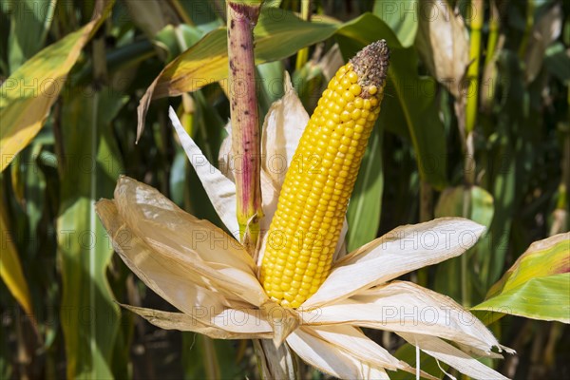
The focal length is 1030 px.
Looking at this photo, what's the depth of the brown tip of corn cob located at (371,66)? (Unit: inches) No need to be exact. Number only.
26
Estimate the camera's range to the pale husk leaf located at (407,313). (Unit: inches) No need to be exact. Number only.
27
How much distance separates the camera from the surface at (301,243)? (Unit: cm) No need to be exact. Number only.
71
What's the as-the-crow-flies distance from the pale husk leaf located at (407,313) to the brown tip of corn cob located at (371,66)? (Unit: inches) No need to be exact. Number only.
7
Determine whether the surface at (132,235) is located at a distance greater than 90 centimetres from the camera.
No.
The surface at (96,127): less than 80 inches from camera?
Yes.
